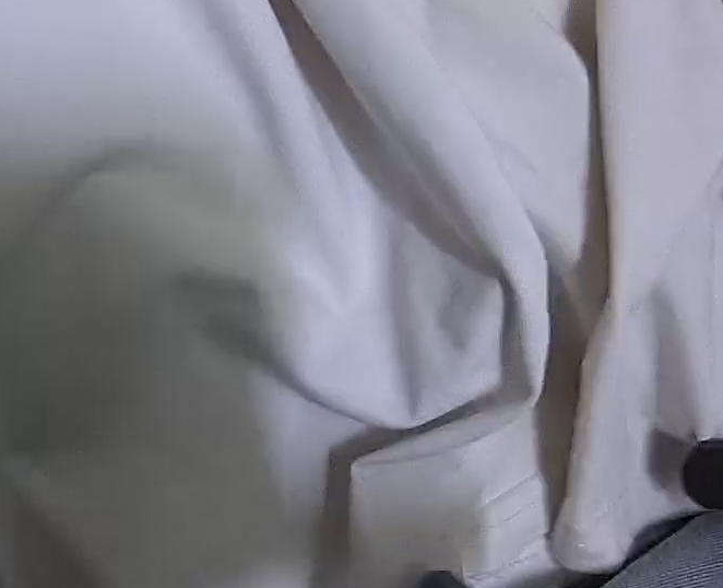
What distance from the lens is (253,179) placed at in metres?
0.165

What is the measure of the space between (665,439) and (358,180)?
12.7cm

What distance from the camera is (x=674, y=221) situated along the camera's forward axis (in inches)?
8.35

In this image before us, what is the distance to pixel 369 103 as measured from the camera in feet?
0.566

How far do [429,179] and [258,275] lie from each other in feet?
0.146

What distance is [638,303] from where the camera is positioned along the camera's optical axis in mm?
209

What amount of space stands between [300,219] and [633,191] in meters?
0.091

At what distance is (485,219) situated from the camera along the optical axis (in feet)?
0.590

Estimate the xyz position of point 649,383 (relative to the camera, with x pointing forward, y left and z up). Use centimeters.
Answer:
(22.3, -8.3, -2.3)

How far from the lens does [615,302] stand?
0.660ft

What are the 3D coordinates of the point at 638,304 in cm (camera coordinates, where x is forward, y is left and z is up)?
(20.9, -7.4, -0.1)

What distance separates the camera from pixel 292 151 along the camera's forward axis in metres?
0.164

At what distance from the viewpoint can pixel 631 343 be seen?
21.3cm

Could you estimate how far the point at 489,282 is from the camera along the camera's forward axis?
0.183 m

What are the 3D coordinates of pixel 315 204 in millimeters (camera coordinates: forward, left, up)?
(167, 9, 18)
